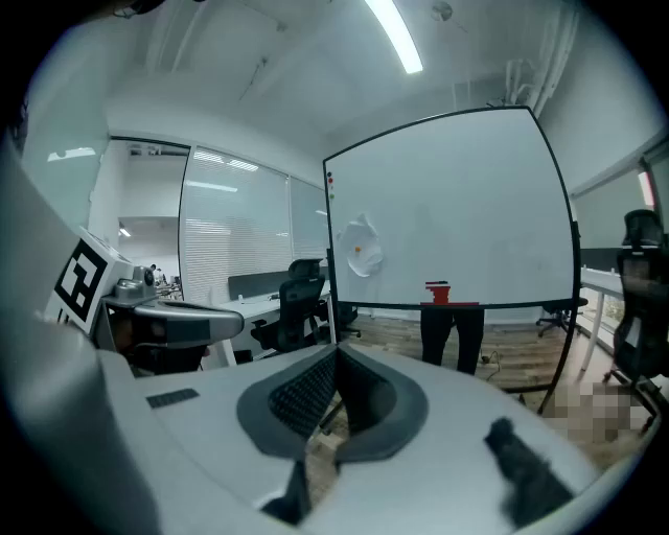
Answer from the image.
[request] Is it point (224, 216) or point (296, 192) that's farther from the camera?
[reply] Point (296, 192)
[request] Give me the range from the camera to point (317, 274). Roughly is fine.
[reply] About 4 ft
[request] How far back from the lens is point (235, 215)? Roughly is fine.
[reply] About 5 ft
[request] What is the depth value of point (414, 238)? Roughly is fine.
[reply] About 2 ft
[request] What's the range from the camera to point (407, 188)? Roughly is fine.
[reply] About 2 ft
